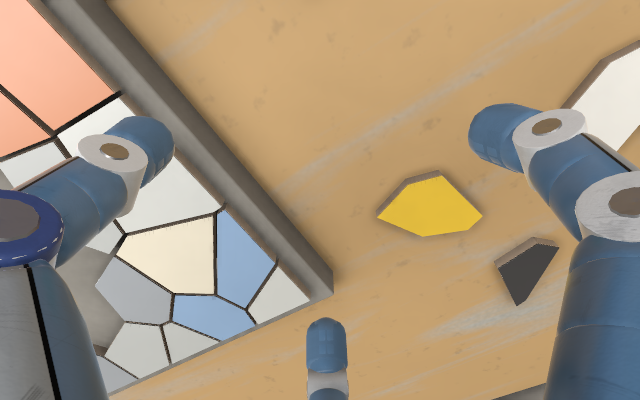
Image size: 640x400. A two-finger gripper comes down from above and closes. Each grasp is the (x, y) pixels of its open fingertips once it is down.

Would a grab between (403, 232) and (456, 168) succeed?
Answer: Yes

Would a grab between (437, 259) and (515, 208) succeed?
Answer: No

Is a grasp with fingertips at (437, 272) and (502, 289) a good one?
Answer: No

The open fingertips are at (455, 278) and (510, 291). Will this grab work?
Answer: No

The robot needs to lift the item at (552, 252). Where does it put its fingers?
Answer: [[480, 264], [548, 273]]

